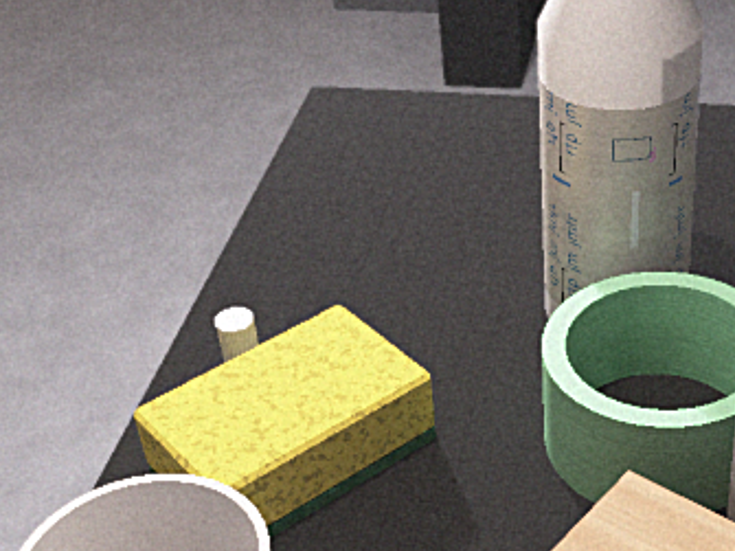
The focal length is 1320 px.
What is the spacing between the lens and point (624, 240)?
0.540 metres

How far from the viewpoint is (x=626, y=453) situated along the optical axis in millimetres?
477

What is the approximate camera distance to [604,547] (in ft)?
1.378

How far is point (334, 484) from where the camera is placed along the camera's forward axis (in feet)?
1.689

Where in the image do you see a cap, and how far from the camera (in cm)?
(235, 332), 56.8 cm

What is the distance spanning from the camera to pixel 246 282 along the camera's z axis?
643 millimetres

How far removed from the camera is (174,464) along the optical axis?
1.658ft

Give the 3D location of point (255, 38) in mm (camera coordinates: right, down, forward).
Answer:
(-228, -491, 2845)

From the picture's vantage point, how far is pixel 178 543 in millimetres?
442

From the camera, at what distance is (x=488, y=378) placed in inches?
22.35
